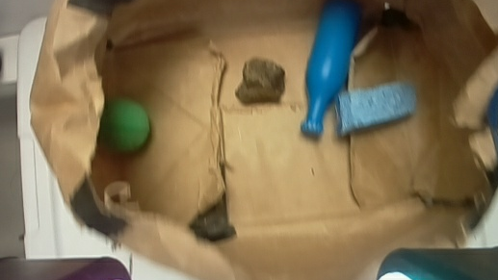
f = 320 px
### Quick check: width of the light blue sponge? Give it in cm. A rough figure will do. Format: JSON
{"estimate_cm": 3}

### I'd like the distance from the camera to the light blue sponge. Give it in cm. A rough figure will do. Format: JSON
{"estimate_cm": 24}

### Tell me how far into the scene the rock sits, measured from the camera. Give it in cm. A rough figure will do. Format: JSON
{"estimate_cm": 24}

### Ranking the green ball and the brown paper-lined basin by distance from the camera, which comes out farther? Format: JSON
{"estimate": "green ball"}

